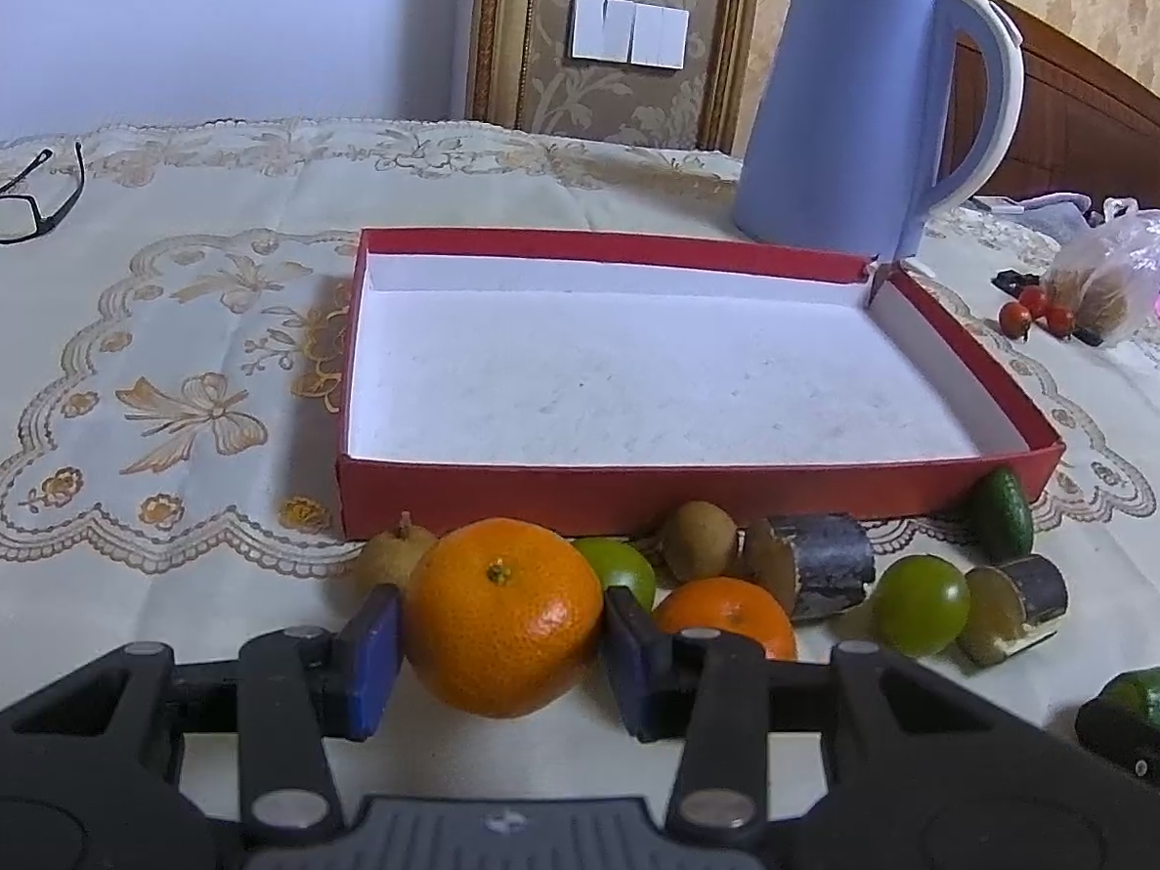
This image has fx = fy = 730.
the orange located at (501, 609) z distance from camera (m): 0.131
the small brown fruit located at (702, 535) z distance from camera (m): 0.225
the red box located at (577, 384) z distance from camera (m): 0.324
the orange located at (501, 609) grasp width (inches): 1.5
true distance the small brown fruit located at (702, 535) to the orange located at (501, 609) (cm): 11.4
